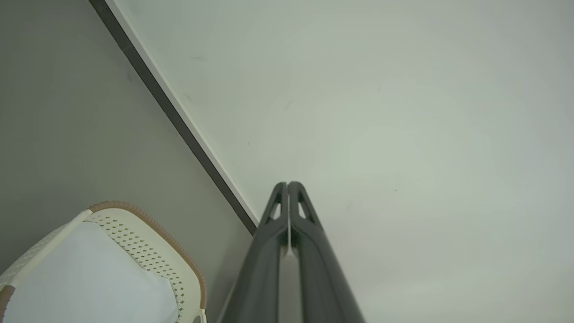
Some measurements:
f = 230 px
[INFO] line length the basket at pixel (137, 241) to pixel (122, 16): 562 millimetres
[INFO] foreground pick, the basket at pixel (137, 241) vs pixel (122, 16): the basket at pixel (137, 241)
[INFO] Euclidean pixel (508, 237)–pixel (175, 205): 1187 millimetres
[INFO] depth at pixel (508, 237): 829 millimetres
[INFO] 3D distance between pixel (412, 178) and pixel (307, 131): 379 millimetres
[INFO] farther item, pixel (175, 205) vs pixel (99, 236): pixel (175, 205)
